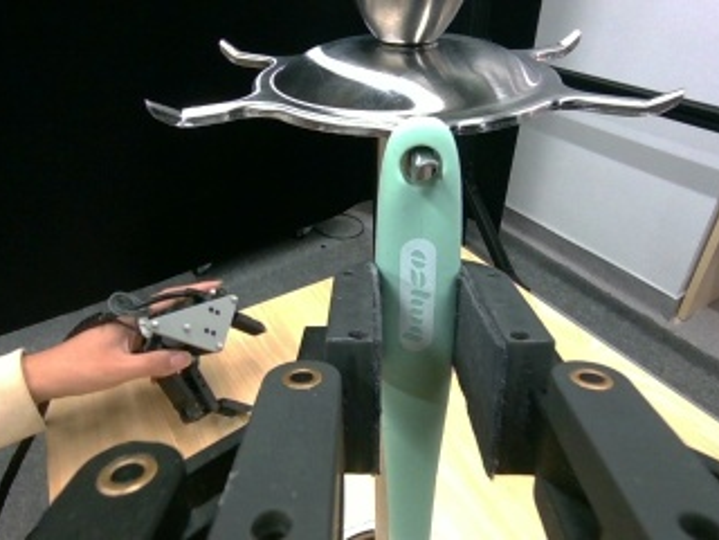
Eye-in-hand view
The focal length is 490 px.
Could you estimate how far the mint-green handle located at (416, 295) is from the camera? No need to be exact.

10 centimetres, roughly.

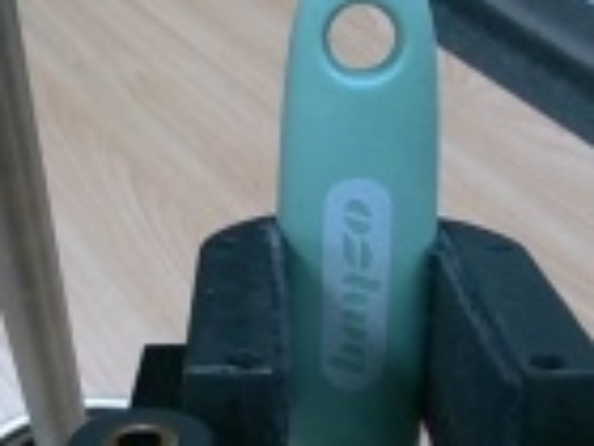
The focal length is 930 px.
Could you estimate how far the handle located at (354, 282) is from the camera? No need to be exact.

10 centimetres, roughly.

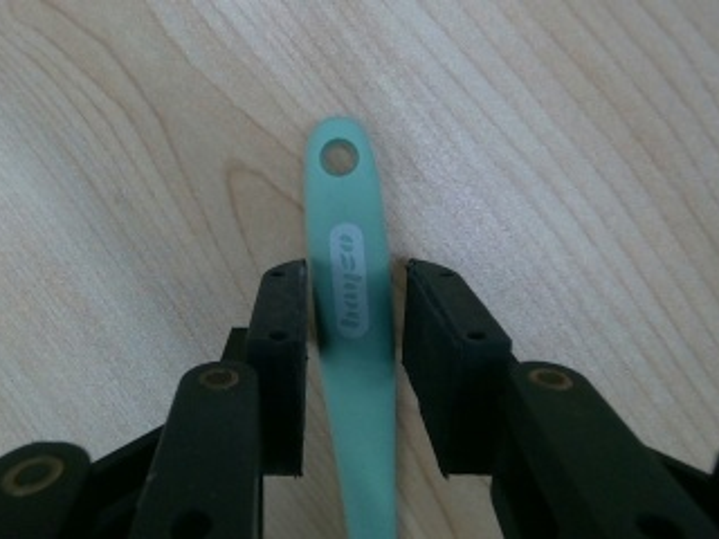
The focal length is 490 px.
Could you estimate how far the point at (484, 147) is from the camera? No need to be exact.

11 centimetres, roughly.

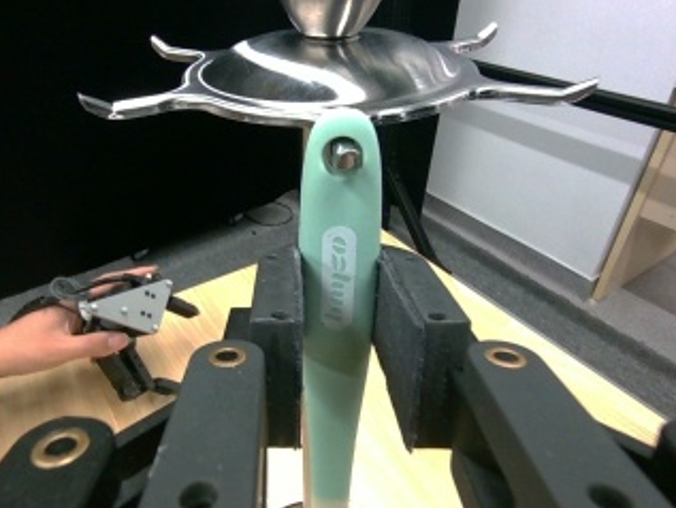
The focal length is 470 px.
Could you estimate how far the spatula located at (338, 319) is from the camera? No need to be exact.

11 centimetres, roughly.

